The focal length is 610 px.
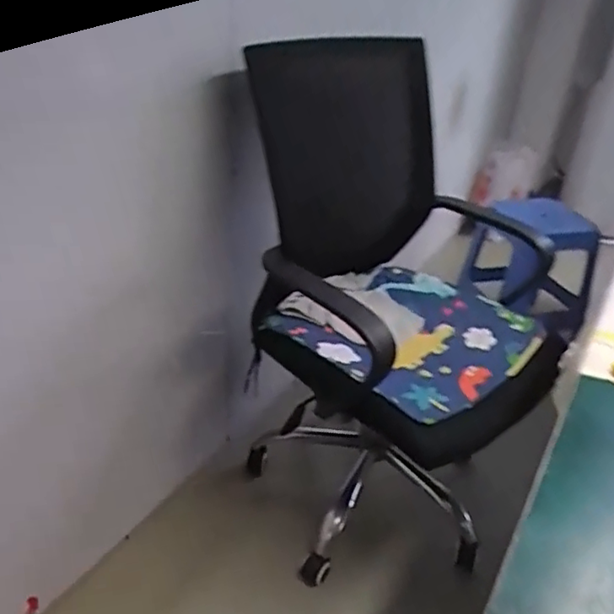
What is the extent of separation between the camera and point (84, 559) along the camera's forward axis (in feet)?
3.793

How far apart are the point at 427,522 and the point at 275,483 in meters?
0.360

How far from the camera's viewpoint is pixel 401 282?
138.9cm

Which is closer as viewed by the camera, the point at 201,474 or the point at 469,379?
the point at 469,379

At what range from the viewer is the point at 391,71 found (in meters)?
1.007

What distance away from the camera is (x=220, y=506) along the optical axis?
1.421m

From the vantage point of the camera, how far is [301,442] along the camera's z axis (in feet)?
4.785

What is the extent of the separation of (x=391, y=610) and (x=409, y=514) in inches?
7.81

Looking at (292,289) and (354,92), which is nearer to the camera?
(354,92)

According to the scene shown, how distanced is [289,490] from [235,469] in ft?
0.538

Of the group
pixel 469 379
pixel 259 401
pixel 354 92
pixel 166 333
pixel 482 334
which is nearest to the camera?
pixel 166 333

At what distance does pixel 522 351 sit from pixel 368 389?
0.379 meters

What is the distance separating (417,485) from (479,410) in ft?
1.358

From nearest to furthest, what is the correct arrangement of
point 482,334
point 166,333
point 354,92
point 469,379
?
point 166,333
point 354,92
point 469,379
point 482,334

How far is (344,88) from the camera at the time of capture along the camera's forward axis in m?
0.950

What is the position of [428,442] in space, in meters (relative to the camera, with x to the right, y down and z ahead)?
(0.207, 0.230, 1.030)

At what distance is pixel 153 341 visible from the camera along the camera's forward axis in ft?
2.755

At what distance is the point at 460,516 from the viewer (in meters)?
1.334

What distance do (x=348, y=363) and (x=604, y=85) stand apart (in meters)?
2.087

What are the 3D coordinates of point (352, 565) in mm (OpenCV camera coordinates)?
(97, 557, 1304)

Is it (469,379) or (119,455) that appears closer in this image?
(119,455)

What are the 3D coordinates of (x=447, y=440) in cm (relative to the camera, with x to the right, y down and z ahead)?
(24.0, 22.9, 103.5)

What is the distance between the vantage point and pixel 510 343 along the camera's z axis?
4.065 feet
